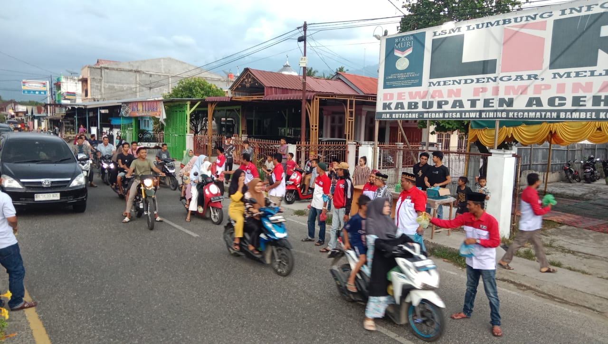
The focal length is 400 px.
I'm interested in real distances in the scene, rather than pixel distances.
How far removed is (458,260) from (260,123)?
19.5m

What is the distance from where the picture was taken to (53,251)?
6.71 m

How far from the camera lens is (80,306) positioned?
476 cm

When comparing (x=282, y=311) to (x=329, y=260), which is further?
(x=329, y=260)

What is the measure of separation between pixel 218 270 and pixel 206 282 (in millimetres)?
494

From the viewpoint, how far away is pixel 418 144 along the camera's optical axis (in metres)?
19.7

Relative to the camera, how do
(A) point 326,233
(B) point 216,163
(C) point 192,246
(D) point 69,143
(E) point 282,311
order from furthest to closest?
(D) point 69,143, (B) point 216,163, (A) point 326,233, (C) point 192,246, (E) point 282,311

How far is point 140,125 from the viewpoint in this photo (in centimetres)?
2659

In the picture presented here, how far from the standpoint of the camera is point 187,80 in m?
36.0

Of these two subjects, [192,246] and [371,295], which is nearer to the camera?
[371,295]

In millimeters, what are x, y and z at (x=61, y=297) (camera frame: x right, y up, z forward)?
(-3032, -1571, 5000)

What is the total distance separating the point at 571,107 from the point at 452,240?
3632 millimetres

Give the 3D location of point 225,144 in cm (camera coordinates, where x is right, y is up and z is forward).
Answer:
(-328, 116, 1673)

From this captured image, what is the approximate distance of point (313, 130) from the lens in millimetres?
15844

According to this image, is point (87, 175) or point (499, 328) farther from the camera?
point (87, 175)

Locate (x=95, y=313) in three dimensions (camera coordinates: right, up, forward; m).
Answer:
(-2.39, -1.63, 4.58)

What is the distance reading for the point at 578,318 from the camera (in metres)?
5.05

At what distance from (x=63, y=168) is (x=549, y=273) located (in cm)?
1023

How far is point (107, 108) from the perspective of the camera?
98.2 feet

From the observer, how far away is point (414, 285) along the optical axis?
404cm

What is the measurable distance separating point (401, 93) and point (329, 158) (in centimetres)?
495

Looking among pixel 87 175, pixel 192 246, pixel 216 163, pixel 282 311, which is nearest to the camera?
pixel 282 311

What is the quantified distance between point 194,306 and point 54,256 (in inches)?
125
